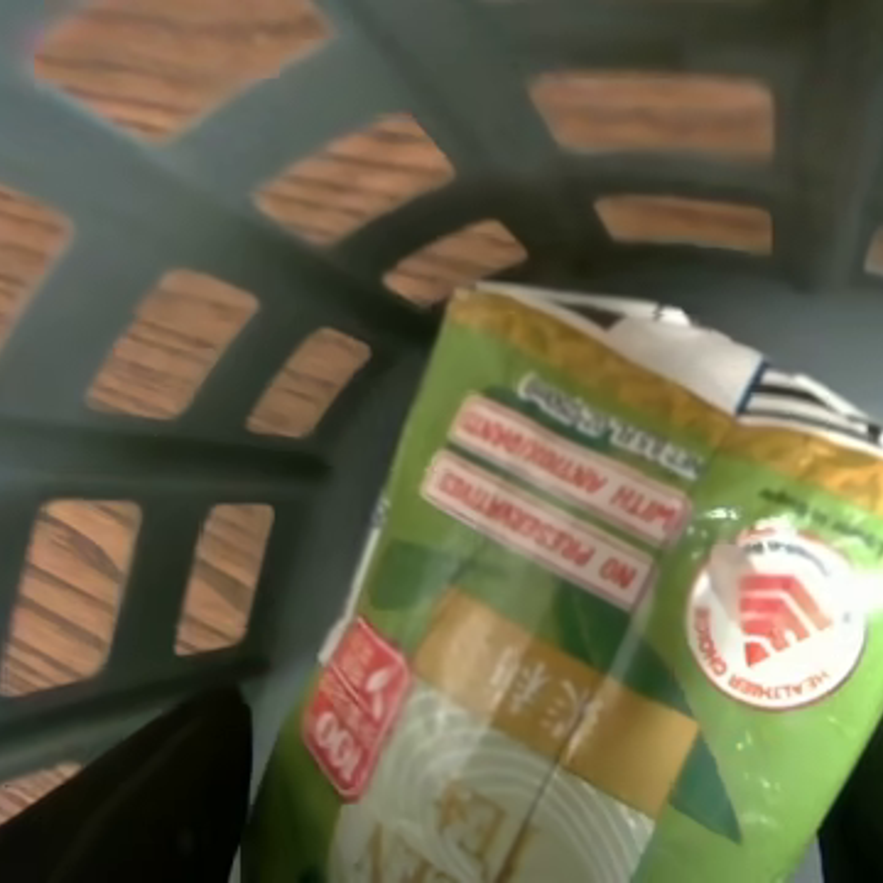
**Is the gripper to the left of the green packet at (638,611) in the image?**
yes

